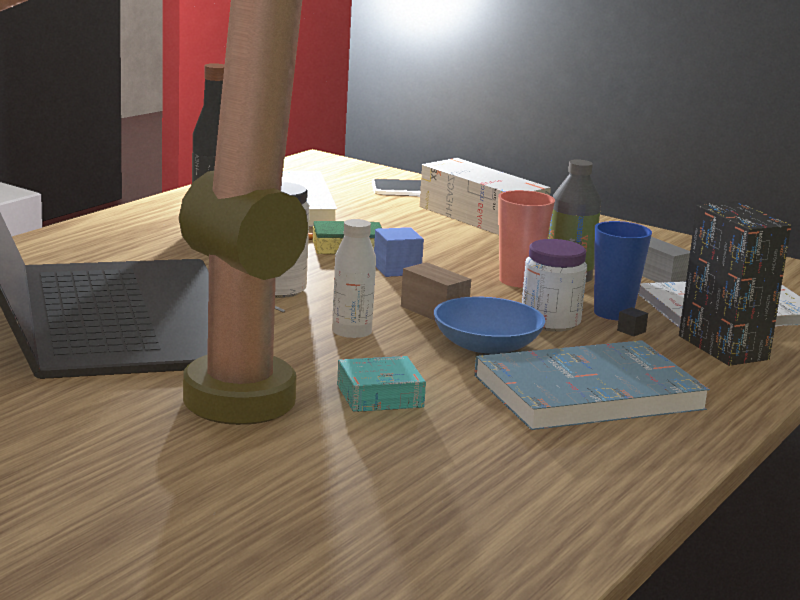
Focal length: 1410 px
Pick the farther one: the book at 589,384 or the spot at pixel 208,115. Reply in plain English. My answer is the spot at pixel 208,115.
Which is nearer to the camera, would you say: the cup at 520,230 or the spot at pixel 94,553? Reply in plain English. That would be the spot at pixel 94,553.
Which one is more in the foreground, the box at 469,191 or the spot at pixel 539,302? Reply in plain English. The spot at pixel 539,302 is in front.
